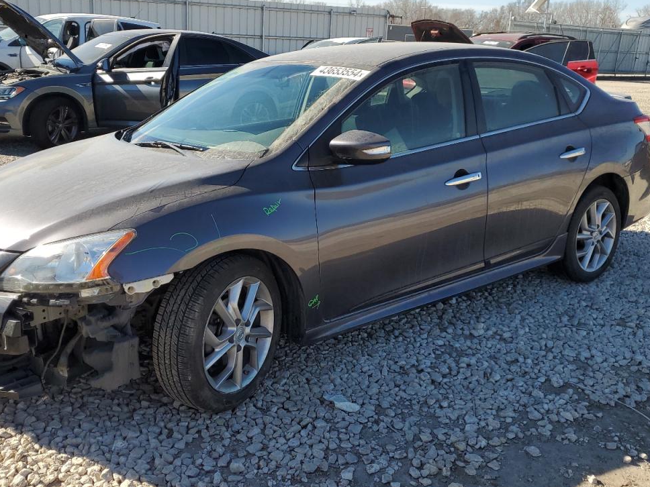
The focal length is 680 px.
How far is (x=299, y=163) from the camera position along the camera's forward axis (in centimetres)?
338

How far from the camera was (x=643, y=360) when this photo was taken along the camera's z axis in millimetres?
4041

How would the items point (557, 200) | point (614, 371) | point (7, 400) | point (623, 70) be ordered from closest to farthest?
point (7, 400)
point (614, 371)
point (557, 200)
point (623, 70)

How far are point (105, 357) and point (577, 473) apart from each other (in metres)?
2.10

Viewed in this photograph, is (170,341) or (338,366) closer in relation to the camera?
(170,341)

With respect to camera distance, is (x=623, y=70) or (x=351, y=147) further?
(x=623, y=70)

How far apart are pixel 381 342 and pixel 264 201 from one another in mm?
1331

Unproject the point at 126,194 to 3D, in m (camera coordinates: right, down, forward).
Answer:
(-0.92, -0.23, 3.09)

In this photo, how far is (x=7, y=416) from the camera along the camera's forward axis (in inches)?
124

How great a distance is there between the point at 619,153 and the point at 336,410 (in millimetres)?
3009

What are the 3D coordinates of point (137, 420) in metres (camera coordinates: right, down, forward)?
(-0.89, 0.84, 3.20)

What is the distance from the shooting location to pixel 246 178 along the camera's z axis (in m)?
3.24

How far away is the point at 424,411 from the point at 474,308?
53.4 inches

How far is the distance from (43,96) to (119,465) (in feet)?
23.4

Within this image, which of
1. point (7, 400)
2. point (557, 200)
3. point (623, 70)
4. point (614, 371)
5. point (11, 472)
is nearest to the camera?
point (11, 472)

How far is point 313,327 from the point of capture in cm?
350

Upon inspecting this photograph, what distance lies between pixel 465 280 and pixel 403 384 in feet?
2.89

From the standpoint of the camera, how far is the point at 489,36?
524 inches

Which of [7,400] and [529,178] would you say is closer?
[7,400]

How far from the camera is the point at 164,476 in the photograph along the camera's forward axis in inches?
112

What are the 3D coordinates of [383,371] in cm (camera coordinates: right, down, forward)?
(32, 70, 376)

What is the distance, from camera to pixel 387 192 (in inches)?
144

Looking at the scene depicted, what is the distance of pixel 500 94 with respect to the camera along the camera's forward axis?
4393 mm
